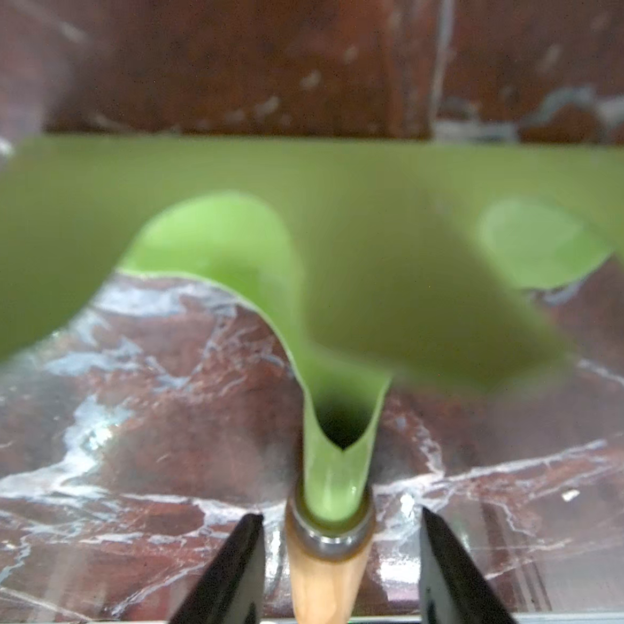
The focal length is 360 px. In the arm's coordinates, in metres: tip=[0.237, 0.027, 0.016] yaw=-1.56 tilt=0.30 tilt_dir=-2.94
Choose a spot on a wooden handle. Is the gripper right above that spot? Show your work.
Wooden handle: pixel (323, 582)
Going straight down, the gripper lands at: (340, 528)
Error right in the image: about -0.005 m
Error up in the image: about -0.001 m
Image right, in the arm's axes = (cos(yaw), sin(yaw)) = (cos(-1.56), sin(-1.56)) = (0.011, -1.000)
Image up, in the arm's axes = (-sin(yaw), cos(yaw)) = (1.000, 0.011)
Move = error right * image right + error up * image up = -0.005 * (0.011, -1.000) + (-0.001) * (1.000, 0.011) = (-0.001, 0.005) m
New position = tip + move = (0.237, 0.027) + (-0.001, 0.005) = (0.236, 0.032) m
Length of the move = sqrt((-0.001)^2 + 0.005^2) = 0.005 m
Lined up (within 0.02 m)? 0.005 < 0.02, so yes
